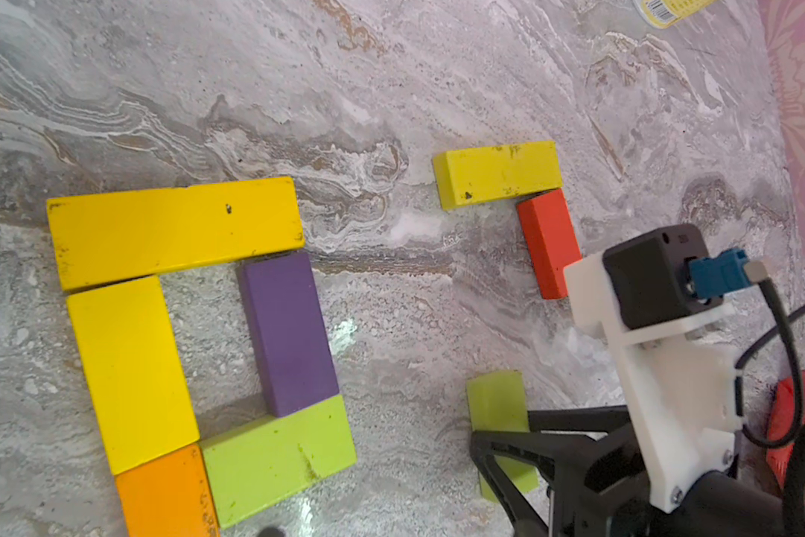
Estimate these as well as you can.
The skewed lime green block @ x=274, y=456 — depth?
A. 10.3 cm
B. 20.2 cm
B
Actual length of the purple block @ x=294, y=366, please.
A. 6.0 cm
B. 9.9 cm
A
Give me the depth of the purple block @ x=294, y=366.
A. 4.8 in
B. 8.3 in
B
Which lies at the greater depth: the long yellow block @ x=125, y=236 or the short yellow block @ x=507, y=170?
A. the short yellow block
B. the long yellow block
A
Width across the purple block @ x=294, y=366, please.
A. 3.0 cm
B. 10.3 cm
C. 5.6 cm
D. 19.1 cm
A
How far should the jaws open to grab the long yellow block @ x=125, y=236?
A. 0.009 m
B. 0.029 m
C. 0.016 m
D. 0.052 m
B
